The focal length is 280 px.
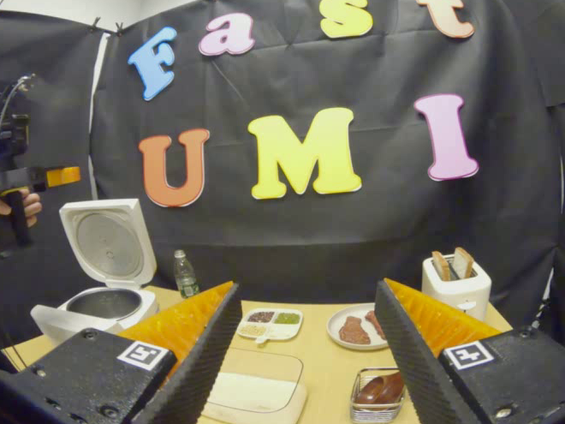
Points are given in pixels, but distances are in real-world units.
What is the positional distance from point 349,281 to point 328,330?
28.4cm

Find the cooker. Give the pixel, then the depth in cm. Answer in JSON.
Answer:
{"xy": [104, 268], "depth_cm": 60.6}

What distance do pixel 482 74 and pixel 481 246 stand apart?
671mm

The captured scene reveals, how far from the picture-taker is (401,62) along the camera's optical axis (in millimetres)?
732

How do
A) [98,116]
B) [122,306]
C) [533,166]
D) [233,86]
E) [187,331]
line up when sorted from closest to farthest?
[187,331] < [122,306] < [533,166] < [233,86] < [98,116]

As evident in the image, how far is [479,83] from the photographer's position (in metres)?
0.635

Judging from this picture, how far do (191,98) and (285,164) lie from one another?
484 millimetres

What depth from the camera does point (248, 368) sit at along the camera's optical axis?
19.93 inches

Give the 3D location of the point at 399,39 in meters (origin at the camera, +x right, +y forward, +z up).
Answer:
(0.407, 0.722, 0.680)

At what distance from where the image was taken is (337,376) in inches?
18.06

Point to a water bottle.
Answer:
(185, 275)

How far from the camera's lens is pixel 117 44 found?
3.264 feet

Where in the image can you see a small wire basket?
(378,390)

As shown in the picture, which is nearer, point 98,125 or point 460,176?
point 460,176

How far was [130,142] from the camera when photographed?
3.331 ft

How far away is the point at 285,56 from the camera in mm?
841

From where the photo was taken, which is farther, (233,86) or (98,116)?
(98,116)

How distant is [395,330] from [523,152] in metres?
0.941

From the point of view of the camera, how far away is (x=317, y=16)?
0.792 meters

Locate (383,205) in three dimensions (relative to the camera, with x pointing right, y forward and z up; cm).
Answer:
(31.0, 80.2, 1.9)
